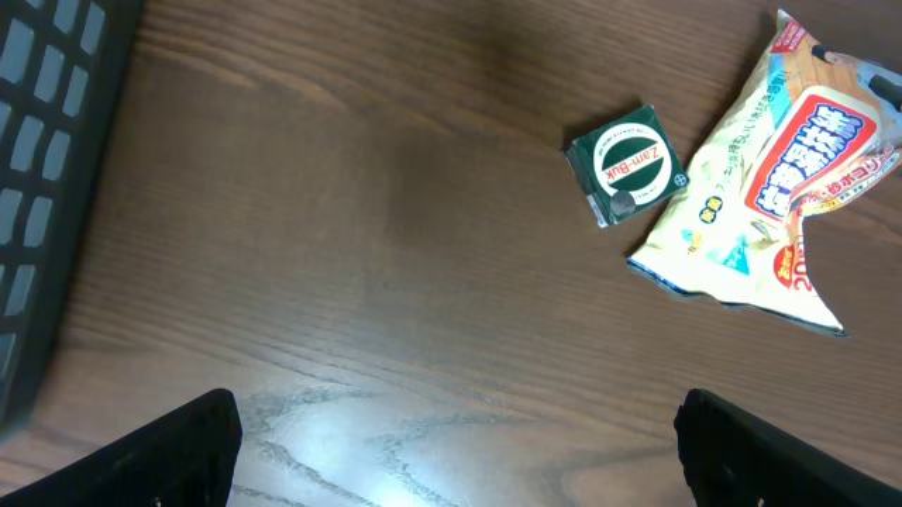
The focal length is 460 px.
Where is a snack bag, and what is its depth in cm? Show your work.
Location: (804, 145)
Edge pixels: (732, 304), (863, 63)
Size in pixels = √((863 - 732)² + (304 - 63)²) = 274 px
True size ≈ 17.1 cm
Distance from the camera = focal length × true size / size in pixels = 460 × 17.1 / 274 = 28.7 cm
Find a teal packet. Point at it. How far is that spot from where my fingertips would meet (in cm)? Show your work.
Where the fingertips would meet: at (449, 416), depth ≈ 9.5 cm
Teal packet: at (622, 157), depth ≈ 30.4 cm
Ahead = object depth - fingertip depth = 30.4 - 9.5 = 20.9 cm
Right of the fingertips ≈ 11.3 cm
Down from the fingertips ≈ -9.9 cm
Straight-line distance = √(ahead² + right² + down²) = √(20.9² + 11.3² + (-9.9)²) = 25.7 cm
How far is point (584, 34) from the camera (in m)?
0.333
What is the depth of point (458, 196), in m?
0.314
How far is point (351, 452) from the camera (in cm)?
29.5
